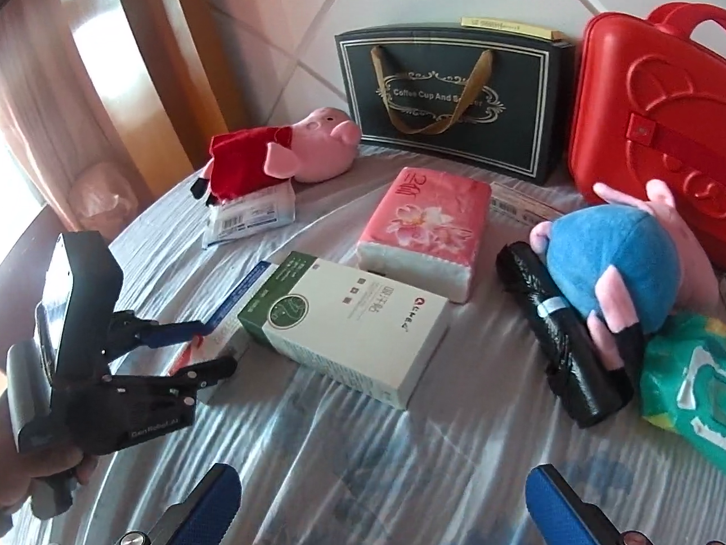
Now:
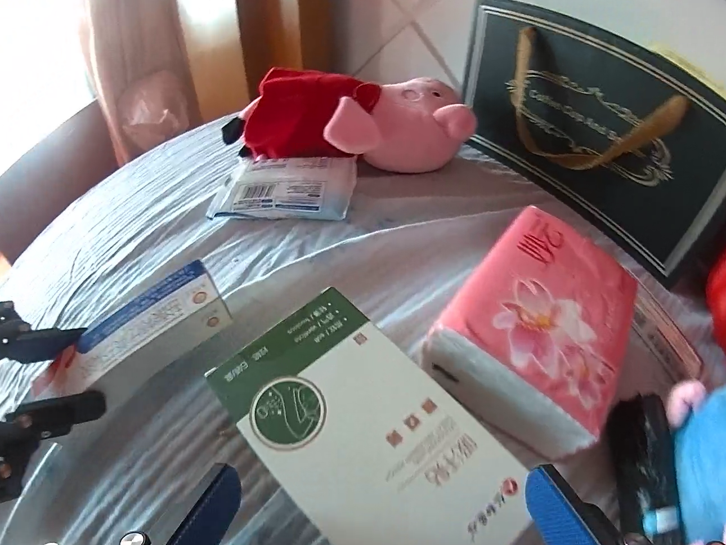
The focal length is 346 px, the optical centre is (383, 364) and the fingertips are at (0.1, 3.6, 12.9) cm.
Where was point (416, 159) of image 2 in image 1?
[329, 168]
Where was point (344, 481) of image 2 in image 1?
[326, 328]
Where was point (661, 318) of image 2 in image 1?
[528, 203]
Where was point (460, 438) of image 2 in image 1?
[382, 288]
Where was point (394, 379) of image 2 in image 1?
[338, 276]
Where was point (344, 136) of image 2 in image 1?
[277, 168]
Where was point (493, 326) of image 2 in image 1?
[386, 232]
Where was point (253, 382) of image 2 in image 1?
[265, 306]
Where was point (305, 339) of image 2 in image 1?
[286, 278]
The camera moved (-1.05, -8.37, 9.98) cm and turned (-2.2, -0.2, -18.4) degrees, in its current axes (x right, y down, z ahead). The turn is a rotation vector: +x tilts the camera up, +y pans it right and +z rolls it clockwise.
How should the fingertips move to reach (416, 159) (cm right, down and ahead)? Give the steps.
Same point in image 1: (329, 168)
Lens distortion: too large to triangulate
Depth ≈ 24.1 cm
Right of the camera ≈ 2.6 cm
Down from the camera ≈ -16.4 cm
From the fingertips = (right, down, depth) - fingertips = (2.6, -16.4, 24.1) - (0.1, 3.6, 12.9) = (2.5, -20.0, 11.2) cm
Between the fingers? no
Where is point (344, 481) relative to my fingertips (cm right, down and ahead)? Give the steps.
Same point in image 1: (326, 328)
Lens distortion: small
Without the rotation = (326, 328) rotated by (2.2, 0.2, 18.4) degrees = (343, 299)
Parallax in y = 299 - 481 = -182 px
Pixels from centre = 299 - 364 = -65 px
Depth = (focal length × move down - pixels from centre × move ahead) / parallax = (346 × (-8.37) - (-65) × 9.98) / (-182) = (-2896.02 - (-648.7)) / (-182) = -2247.32 / (-182) = 12.3 cm
Right of the camera ≈ -1.5 cm
Down from the camera ≈ 4.4 cm
From the fingertips = (right, down, depth) - fingertips = (-1.5, 4.4, 12.3) - (0.1, 3.6, 12.9) = (-1.6, 0.8, -0.6) cm
Between the fingers? yes
